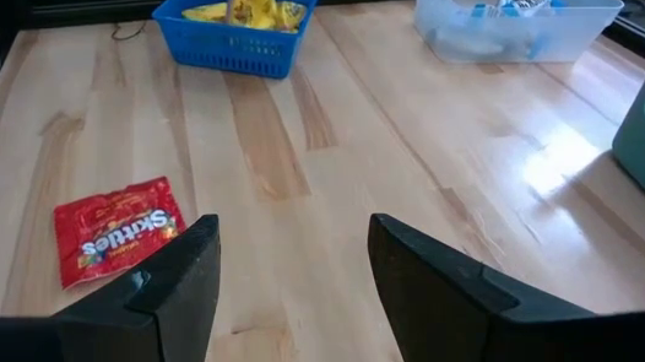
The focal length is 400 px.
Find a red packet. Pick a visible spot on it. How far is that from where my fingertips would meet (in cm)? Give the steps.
Where the fingertips would meet: pixel (306, 236), depth ≈ 10.9 cm
Red packet: pixel (115, 226), depth ≈ 27.3 cm
Ahead = object depth - fingertip depth = 27.3 - 10.9 = 16.4 cm
Right of the fingertips ≈ -11.5 cm
Down from the fingertips ≈ 2.1 cm
Distance = √(ahead² + right² + down²) = √(16.4² + (-11.5)² + 2.1²) = 20.1 cm
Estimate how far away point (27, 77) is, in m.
0.412
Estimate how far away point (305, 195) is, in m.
0.304
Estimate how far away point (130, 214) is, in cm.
27.9
